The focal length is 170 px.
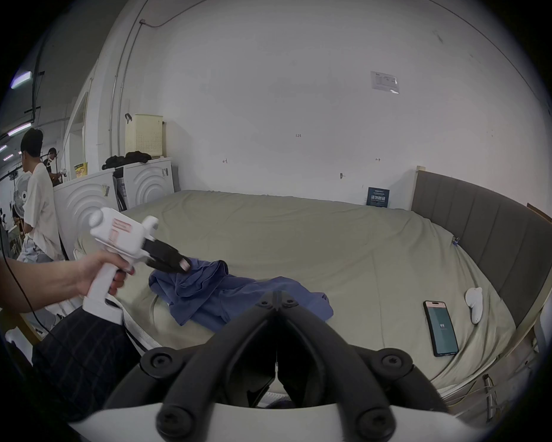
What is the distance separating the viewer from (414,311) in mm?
272

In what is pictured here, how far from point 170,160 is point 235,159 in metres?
0.71

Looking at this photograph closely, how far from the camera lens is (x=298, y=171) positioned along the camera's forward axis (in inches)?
49.04

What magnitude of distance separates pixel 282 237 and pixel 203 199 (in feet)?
2.57

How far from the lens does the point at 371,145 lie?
1.02 metres

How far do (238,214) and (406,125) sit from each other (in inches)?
52.80

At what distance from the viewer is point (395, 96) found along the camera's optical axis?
80.7 cm

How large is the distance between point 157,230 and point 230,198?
0.59 metres

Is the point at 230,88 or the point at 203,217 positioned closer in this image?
the point at 203,217

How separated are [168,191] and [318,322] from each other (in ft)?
5.87

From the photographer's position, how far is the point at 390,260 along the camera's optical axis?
0.46 meters

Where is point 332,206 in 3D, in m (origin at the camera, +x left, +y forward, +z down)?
(-0.352, 1.015, -0.090)

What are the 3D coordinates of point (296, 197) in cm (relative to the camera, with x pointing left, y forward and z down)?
(-16.3, 132.0, -18.7)

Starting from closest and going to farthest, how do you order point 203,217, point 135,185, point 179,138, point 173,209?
point 203,217 → point 173,209 → point 135,185 → point 179,138

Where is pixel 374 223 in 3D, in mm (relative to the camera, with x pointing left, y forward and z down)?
(-487, 740, 12)

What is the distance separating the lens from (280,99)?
107.6 centimetres

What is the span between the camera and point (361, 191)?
116.0 centimetres

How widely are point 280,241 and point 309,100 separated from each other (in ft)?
3.55

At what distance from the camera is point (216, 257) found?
0.49 metres

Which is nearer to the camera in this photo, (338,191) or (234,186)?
(338,191)

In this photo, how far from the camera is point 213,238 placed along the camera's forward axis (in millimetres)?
602

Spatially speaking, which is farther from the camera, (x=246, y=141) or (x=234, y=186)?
(x=234, y=186)

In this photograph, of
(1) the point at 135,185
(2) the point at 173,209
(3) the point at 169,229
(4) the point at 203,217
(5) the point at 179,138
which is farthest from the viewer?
(5) the point at 179,138
